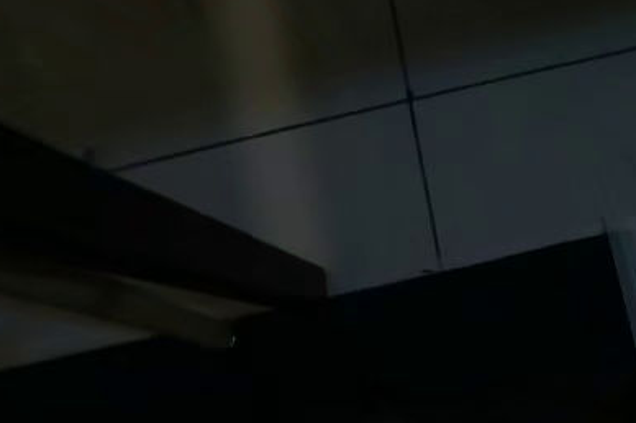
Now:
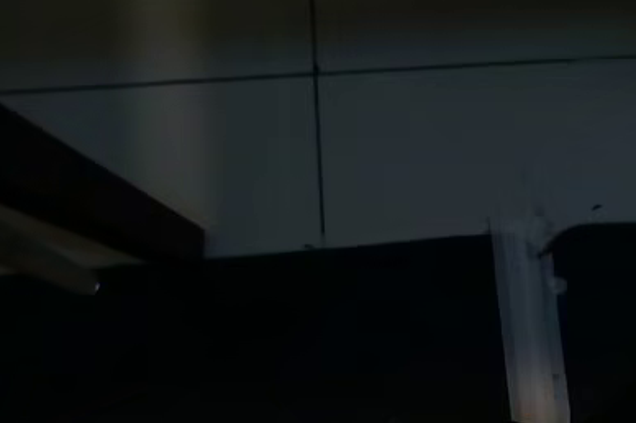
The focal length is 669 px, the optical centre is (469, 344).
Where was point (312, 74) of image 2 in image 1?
[407, 100]
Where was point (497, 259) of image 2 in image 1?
[617, 259]
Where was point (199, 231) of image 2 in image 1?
[321, 272]
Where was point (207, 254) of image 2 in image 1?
[330, 293]
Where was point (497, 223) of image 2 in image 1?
[612, 222]
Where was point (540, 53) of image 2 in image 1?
[633, 40]
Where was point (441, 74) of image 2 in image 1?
[535, 79]
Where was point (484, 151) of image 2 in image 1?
[589, 151]
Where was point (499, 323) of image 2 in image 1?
[627, 323]
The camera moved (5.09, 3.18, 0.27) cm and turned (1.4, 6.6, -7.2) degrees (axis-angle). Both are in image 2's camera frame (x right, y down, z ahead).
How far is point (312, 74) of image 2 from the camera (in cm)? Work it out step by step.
In image 1: (407, 100)
Lens distortion: small
Without the rotation = (407, 100) rotated by (-1.4, -6.6, 7.2) degrees = (360, 104)
Parallax in x = 360 − 312 = 48 px
Pixels from centre = 360 − 469 = -109 px
Depth = (focal length × move right − pixels from centre × move ahead) ÷ parallax = (669 × 5.09 − (-109) × 0.27) ÷ 48 = (3405.21 − (-29.43)) ÷ 48 = 3434.64 ÷ 48 = 71.6 cm
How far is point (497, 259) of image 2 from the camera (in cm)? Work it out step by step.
In image 1: (617, 259)
Lens distortion: small
Without the rotation = (617, 259) rotated by (-1.4, -6.6, 7.2) degrees = (546, 291)
Parallax in x = 546 − 497 = 49 px
Pixels from centre = 546 − 469 = 77 px
Depth = (focal length × move right − pixels from centre × move ahead) ÷ parallax = (669 × 5.09 − 77 × 0.27) ÷ 49 = (3405.21 − 20.79) ÷ 49 = 3384.42 ÷ 49 = 69.1 cm
